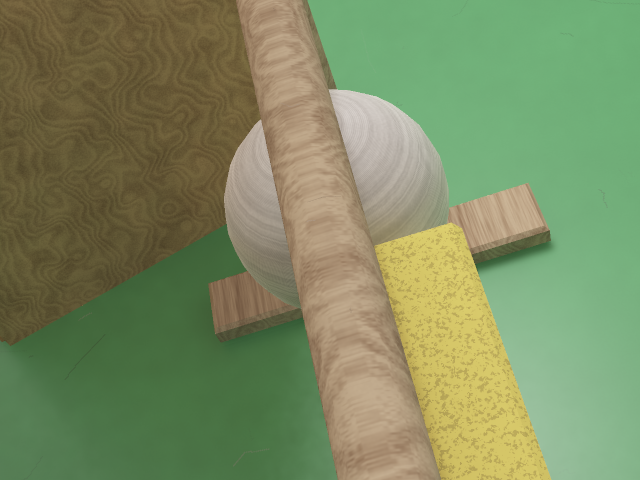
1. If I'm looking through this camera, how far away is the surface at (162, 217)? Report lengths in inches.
18.4 inches, roughly.
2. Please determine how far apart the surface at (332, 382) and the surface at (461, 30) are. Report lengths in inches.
I'd say 15.3 inches.
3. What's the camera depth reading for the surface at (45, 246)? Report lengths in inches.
Looks like 17.6 inches.
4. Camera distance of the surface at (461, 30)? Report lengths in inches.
Close to 21.0 inches.
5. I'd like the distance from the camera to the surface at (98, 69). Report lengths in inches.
Maybe 15.6 inches.
